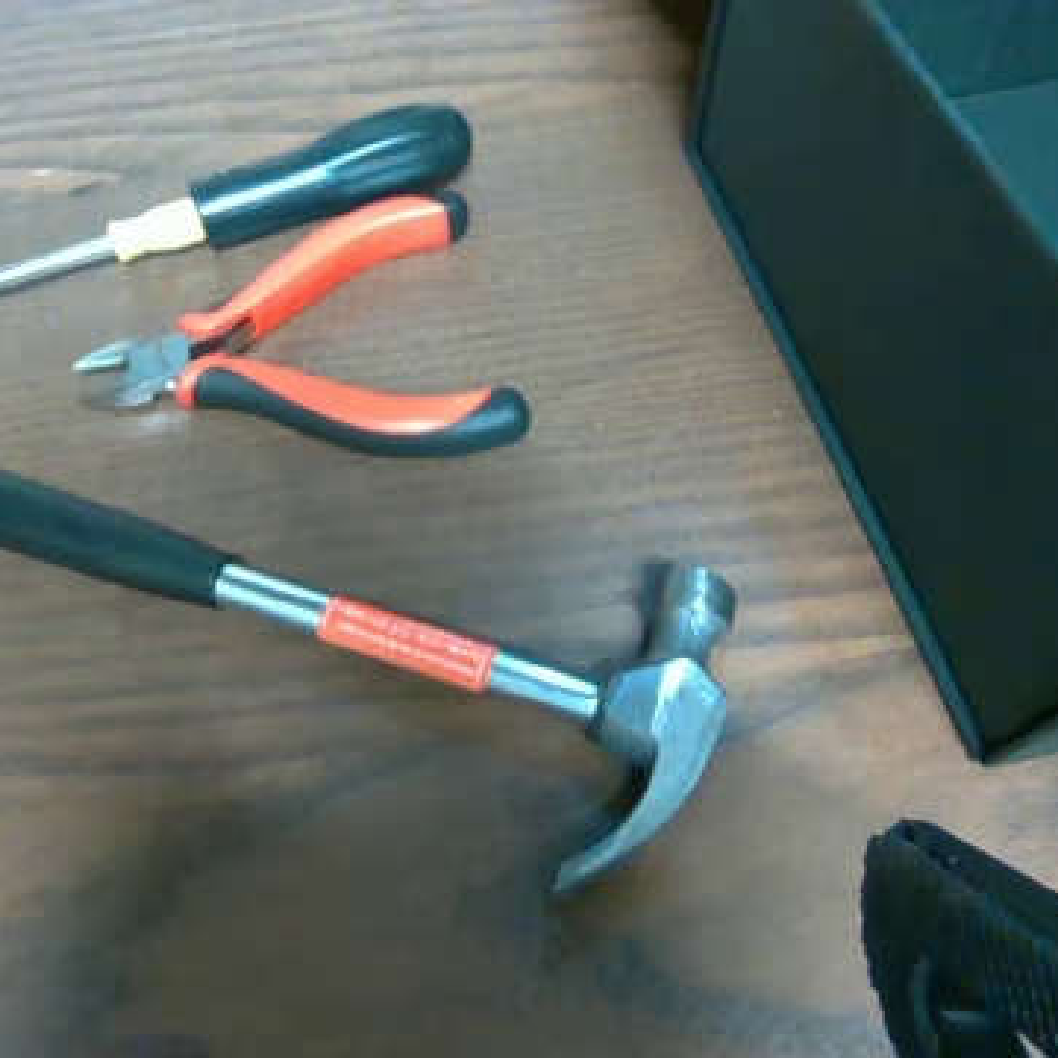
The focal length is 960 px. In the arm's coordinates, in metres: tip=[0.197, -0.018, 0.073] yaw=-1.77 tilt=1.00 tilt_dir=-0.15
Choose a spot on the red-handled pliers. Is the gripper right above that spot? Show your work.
Red-handled pliers: pixel (192, 365)
Where the gripper would land: (434, 966)
Error right in the picture ≈ -0.055 m
Error up in the picture ≈ 0.130 m
Picture right, in the arm's axes = (cos(yaw), sin(yaw)) = (cos(-1.77), sin(-1.77)) = (-0.198, -0.980)
Picture up, in the arm's axes = (-sin(yaw), cos(yaw)) = (0.980, -0.198)
Move = error right * picture right + error up * picture up = -0.055 * (-0.198, -0.980) + 0.130 * (0.980, -0.198) = (0.138, 0.028) m
New position = tip + move = (0.197, -0.018) + (0.138, 0.028) = (0.335, 0.010) m
Length of the move = sqrt(0.138^2 + 0.028^2) = 0.141 m
Lined up (within 0.02 m)? 0.141 >= 0.02, so no
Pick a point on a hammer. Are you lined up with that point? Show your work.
Hammer: pixel (648, 709)
Where the gripper would land: (434, 966)
Error right in the picture ≈ 0.040 m
Error up in the picture ≈ 0.041 m
Picture right, in the arm's axes = (cos(yaw), sin(yaw)) = (cos(-1.77), sin(-1.77)) = (-0.198, -0.980)
Picture up, in the arm's axes = (-sin(yaw), cos(yaw)) = (0.980, -0.198)
Move = error right * picture right + error up * picture up = 0.040 * (-0.198, -0.980) + 0.041 * (0.980, -0.198) = (0.032, -0.047) m
New position = tip + move = (0.197, -0.018) + (0.032, -0.047) = (0.229, -0.065) m
Length of the move = sqrt(0.032^2 + (-0.047)^2) = 0.057 m
Lined up (within 0.02 m)? 0.057 >= 0.02, so no
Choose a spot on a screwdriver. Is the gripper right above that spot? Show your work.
Screwdriver: pixel (401, 148)
Where the gripper would land: (434, 966)
Error right in the picture ≈ -0.006 m
Error up in the picture ≈ 0.195 m
Picture right, in the arm's axes = (cos(yaw), sin(yaw)) = (cos(-1.77), sin(-1.77)) = (-0.198, -0.980)
Picture up, in the arm's axes = (-sin(yaw), cos(yaw)) = (0.980, -0.198)
Move = error right * picture right + error up * picture up = -0.006 * (-0.198, -0.980) + 0.195 * (0.980, -0.198) = (0.192, -0.033) m
New position = tip + move = (0.197, -0.018) + (0.192, -0.033) = (0.389, -0.051) m
Length of the move = sqrt(0.192^2 + (-0.033)^2) = 0.195 m
Lined up (within 0.02 m)? 0.195 >= 0.02, so no
